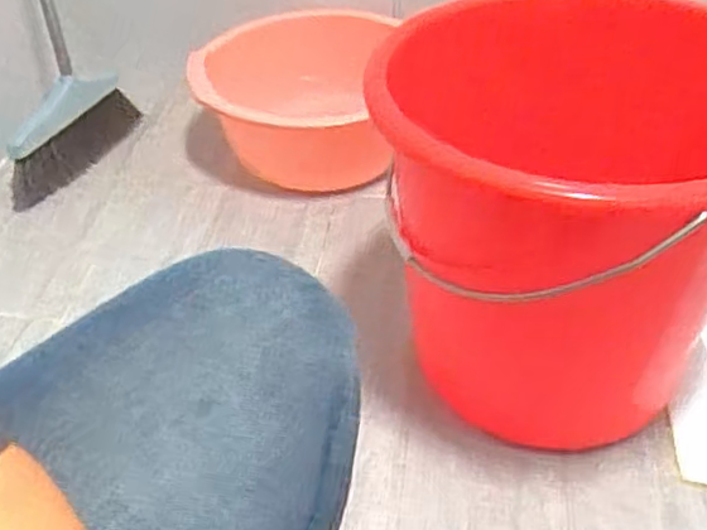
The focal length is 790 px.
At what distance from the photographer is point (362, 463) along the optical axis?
2.576 feet

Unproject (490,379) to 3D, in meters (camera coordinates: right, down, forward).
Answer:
(0.146, 0.122, 0.847)

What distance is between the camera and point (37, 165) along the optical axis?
112.6 cm

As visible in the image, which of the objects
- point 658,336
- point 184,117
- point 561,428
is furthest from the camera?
point 184,117

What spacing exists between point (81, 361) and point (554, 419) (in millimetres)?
617

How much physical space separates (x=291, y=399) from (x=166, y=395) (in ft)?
0.177

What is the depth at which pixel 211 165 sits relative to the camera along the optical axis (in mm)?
1148

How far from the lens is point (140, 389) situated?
332mm

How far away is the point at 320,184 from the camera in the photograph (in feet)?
3.730

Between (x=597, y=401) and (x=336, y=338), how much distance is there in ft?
1.739

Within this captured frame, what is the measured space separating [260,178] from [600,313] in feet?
1.882

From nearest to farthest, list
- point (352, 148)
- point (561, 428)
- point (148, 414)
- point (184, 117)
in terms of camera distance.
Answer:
point (148, 414) → point (561, 428) → point (352, 148) → point (184, 117)

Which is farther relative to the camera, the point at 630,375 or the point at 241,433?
the point at 630,375

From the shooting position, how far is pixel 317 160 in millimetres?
1092

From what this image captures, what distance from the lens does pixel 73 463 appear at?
0.320 m

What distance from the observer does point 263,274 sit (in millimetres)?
368

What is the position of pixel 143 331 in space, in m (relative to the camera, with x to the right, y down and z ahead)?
(-0.092, 0.029, 0.345)

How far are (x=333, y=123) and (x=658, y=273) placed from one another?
1.528 feet

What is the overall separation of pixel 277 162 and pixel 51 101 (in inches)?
13.21

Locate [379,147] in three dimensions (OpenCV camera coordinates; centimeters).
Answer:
(3.4, -15.4, 102.6)

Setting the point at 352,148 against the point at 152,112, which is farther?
the point at 152,112

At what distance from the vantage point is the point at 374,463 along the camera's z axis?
0.783m

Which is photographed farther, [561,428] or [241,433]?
[561,428]
